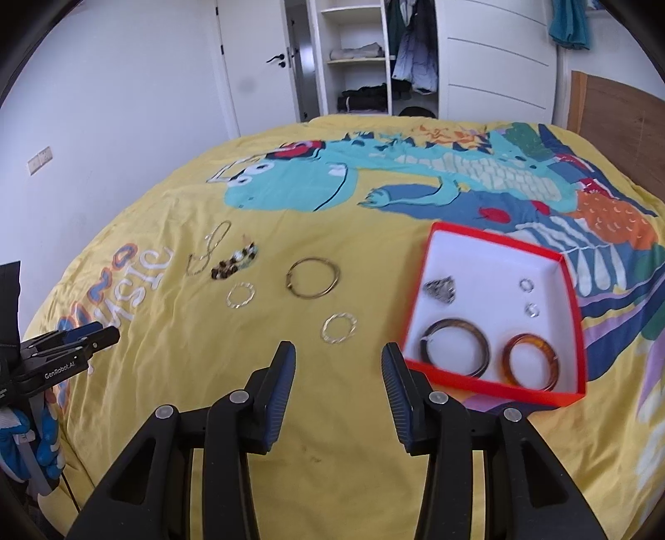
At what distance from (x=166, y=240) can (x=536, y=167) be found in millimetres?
987

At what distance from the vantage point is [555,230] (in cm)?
34.2

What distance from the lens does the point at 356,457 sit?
0.583 feet

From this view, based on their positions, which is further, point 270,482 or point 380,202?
point 380,202

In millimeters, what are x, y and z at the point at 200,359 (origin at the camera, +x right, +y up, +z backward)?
(-160, -88, -258)

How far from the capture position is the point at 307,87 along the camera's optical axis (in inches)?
57.80

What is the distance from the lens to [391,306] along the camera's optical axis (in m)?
0.283

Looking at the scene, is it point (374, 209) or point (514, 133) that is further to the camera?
point (514, 133)

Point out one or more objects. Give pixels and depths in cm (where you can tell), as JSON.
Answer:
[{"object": "tray", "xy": [495, 239], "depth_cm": 29.6}, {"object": "dark bangle", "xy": [456, 347]}, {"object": "amber bangle", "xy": [530, 362]}, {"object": "silver charm", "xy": [439, 289], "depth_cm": 28.3}]

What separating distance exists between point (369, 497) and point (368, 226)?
35.6 cm

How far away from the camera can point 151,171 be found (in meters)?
1.364

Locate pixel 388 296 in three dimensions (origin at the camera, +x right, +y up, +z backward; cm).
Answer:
(5.8, -1.5, -29.3)

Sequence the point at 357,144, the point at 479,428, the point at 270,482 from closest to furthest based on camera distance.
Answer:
the point at 479,428 < the point at 270,482 < the point at 357,144

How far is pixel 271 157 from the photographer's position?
0.701 metres

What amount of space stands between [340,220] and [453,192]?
237mm

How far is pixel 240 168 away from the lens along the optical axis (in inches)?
26.42

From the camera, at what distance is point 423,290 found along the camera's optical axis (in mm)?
293

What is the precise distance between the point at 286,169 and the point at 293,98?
1.330m
